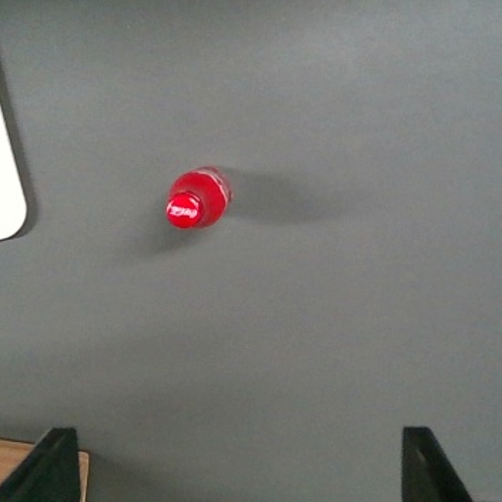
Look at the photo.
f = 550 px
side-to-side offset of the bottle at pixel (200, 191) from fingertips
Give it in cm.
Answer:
Close to 5.0 centimetres left.
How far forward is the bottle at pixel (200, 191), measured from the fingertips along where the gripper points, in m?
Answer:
Still 0.320 metres.
